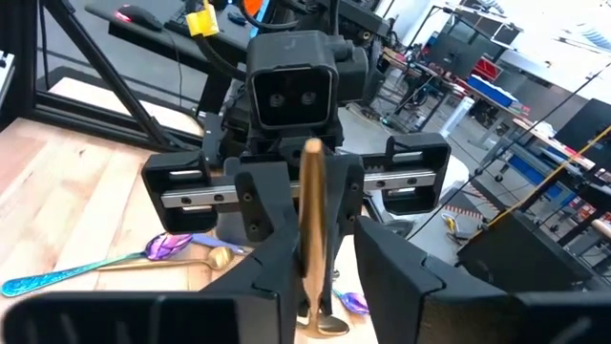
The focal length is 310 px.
Along the gripper's own axes, the thin handle at pixel 20,286 is offset from the fingertips by 32 cm left, 17 cm down and 17 cm forward.
The lilac-handled spoon at pixel 166,244 lies to the gripper's left.
You point straight at the gold spoon at pixel 220,258 after moving 14 cm left and 23 cm down.
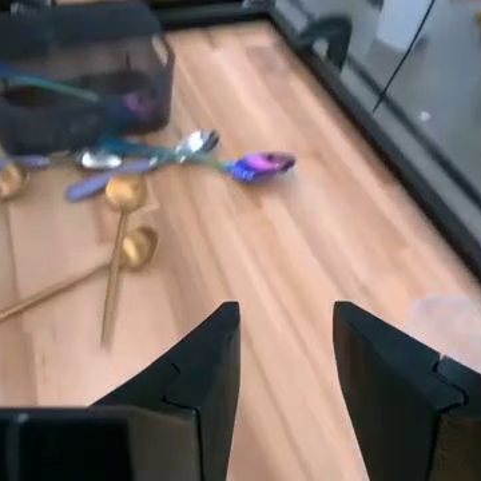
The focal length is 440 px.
The silver spoon at pixel 199,142 lies to the gripper's left.
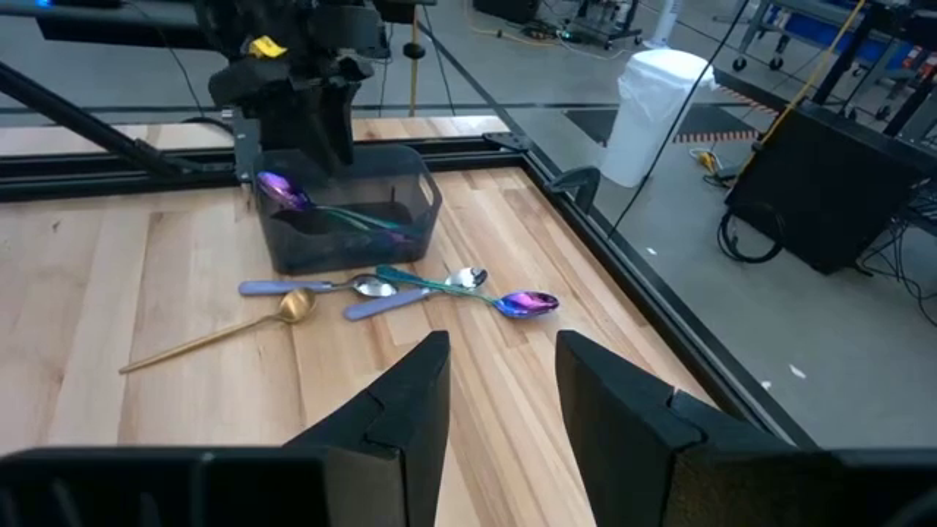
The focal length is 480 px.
The gold spoon lies to the gripper's left.
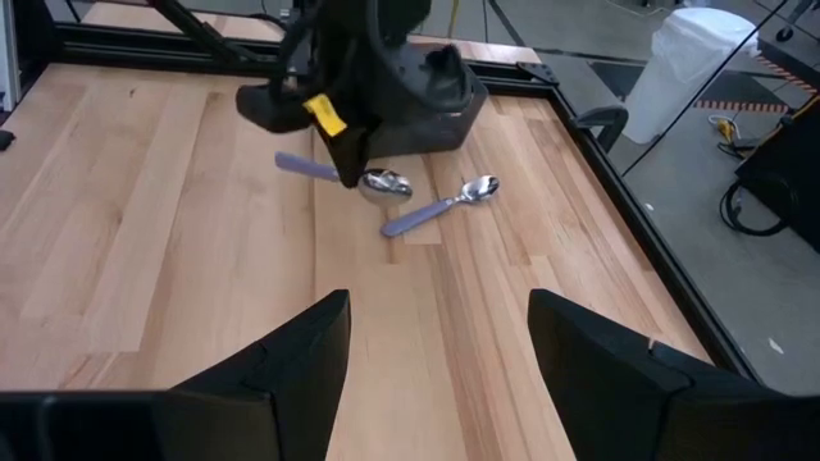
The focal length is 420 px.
The silver spoon at pixel 479,190 lies to the gripper's right.
